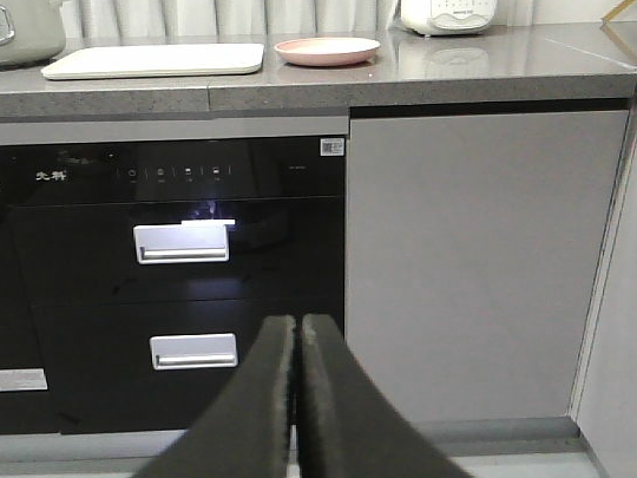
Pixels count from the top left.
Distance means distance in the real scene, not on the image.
<question>Tell me how far it is between point (81, 368) and point (69, 15).</question>
<answer>889 millimeters</answer>
<question>Is point (175, 198) out past 800 millimeters from the camera?</question>
<answer>Yes</answer>
<question>Does the camera see point (81, 368) from a shorter distance than point (69, 15)?</question>
<answer>Yes</answer>
<question>I need the depth offset of point (391, 91) relative to point (413, 440), please.</question>
<answer>856 millimeters</answer>
<question>how far away is point (412, 276) from the camera in this shot</question>
<answer>1104 millimeters</answer>
